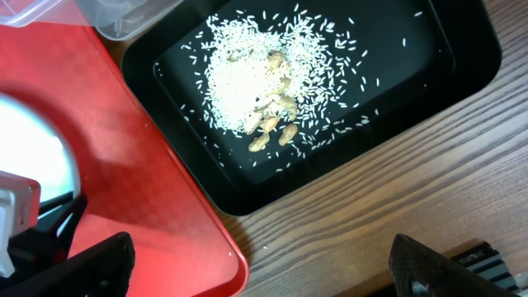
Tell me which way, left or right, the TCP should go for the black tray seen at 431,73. right
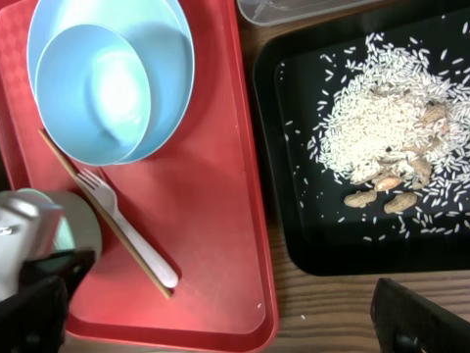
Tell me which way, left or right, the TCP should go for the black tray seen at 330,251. right
